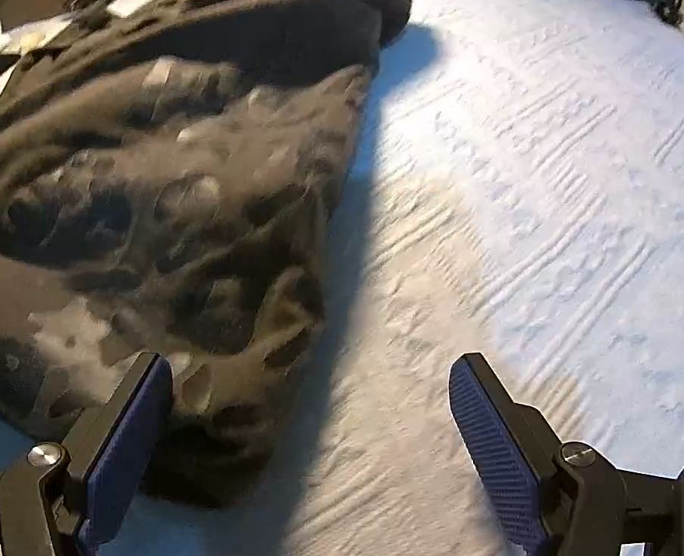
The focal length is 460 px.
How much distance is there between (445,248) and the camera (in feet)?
0.58

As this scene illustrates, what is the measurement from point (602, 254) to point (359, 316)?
0.10 meters

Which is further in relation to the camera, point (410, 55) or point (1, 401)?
point (410, 55)

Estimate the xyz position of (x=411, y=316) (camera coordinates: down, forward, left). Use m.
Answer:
(0.014, 0.162, -0.025)

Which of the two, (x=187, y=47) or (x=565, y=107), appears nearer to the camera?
(x=187, y=47)

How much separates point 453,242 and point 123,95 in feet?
0.50

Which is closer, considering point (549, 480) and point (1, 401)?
point (549, 480)

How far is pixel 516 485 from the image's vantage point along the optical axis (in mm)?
78

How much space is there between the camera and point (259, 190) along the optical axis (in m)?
0.15

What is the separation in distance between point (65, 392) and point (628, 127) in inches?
11.40

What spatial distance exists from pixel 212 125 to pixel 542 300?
15.1 centimetres

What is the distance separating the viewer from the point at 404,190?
19.8 cm

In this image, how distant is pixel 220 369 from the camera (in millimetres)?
127

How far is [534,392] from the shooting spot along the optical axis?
140 millimetres

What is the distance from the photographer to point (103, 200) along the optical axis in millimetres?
151

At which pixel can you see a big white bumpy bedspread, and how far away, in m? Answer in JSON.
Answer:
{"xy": [579, 193], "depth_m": 0.190}

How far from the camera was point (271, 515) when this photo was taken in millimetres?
124

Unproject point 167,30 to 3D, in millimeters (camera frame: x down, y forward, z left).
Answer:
(-121, 193, 85)
